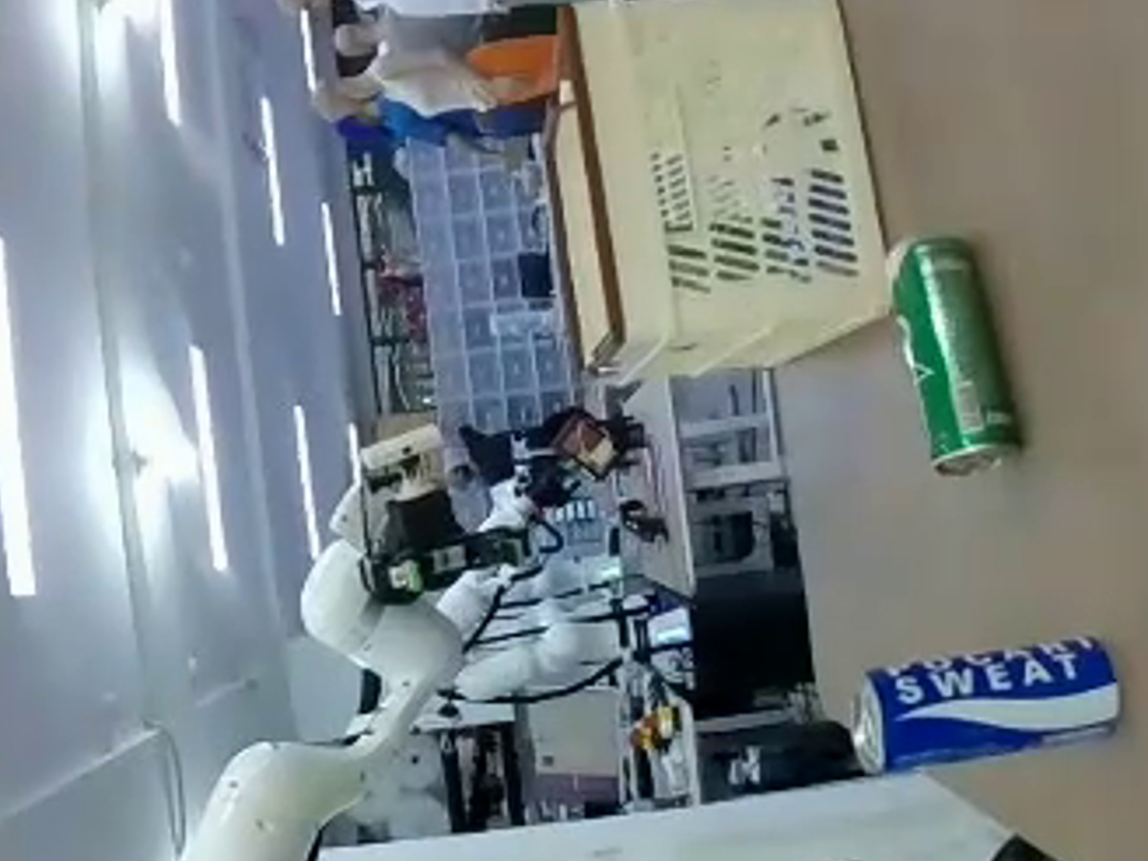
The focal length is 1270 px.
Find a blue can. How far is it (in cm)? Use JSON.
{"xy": [957, 708], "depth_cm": 56.0}
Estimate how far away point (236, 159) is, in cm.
531.3
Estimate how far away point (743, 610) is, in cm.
338.6
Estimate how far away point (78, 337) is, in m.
4.10
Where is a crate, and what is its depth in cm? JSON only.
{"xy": [708, 155], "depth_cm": 80.9}
